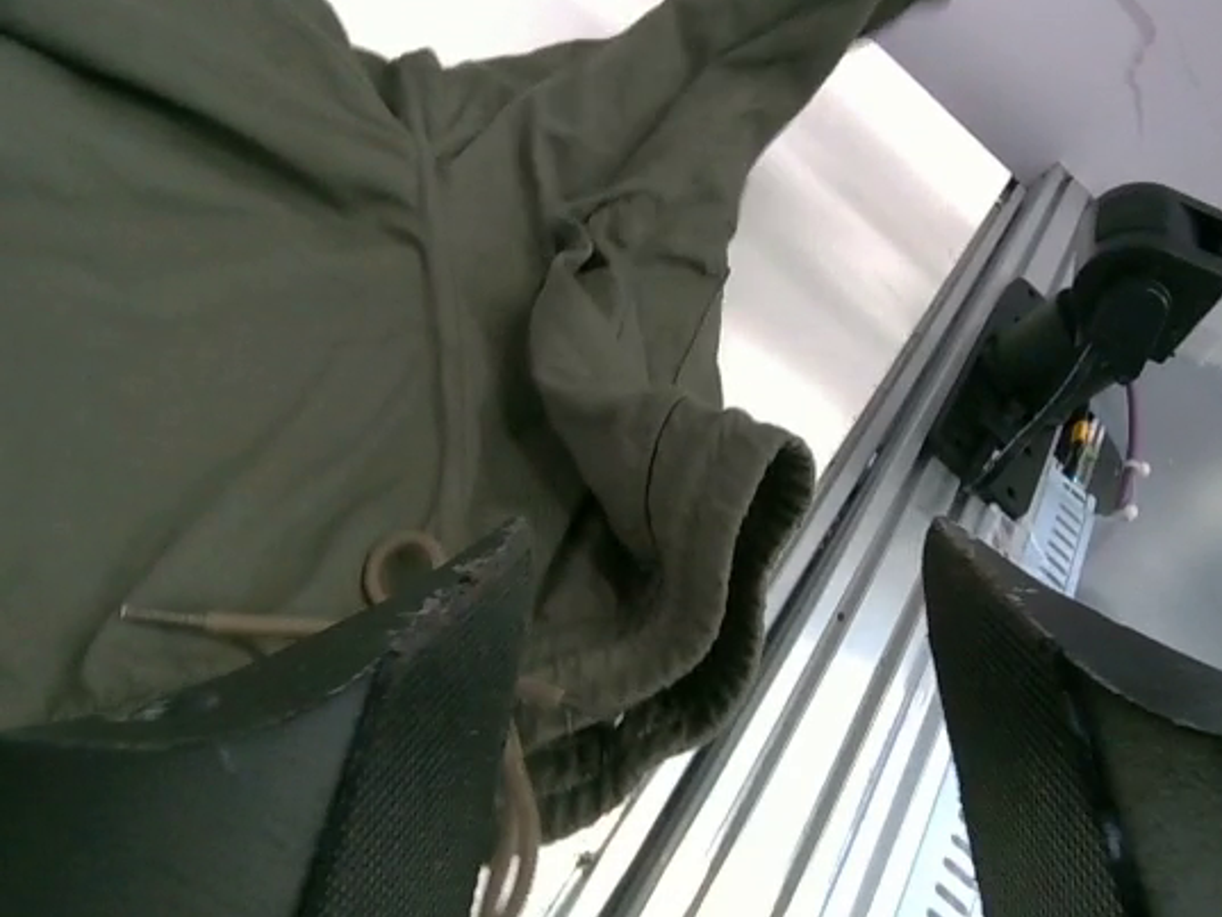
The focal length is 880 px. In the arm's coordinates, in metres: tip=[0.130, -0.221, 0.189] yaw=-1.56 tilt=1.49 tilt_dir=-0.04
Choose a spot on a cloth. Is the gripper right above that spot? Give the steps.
Cloth: pixel (335, 296)
Going straight down, the gripper lands at: (438, 754)
Gap right in the picture ~ -0.069 m
Gap up in the picture ~ 0.164 m
Picture right, in the arm's axes = (cos(yaw), sin(yaw)) = (cos(-1.56), sin(-1.56)) = (0.011, -1.000)
Picture up, in the arm's axes = (-sin(yaw), cos(yaw)) = (1.000, 0.011)
Move = gap right * picture right + gap up * picture up = -0.069 * (0.011, -1.000) + 0.164 * (1.000, 0.011) = (0.163, 0.071) m
Target = tip + move = (0.130, -0.221) + (0.163, 0.071) = (0.293, -0.150) m
Distance to move = sqrt(0.163**2 + 0.071**2) = 0.178 m
Lined up (within 0.02 m)? 0.178 >= 0.02, so no
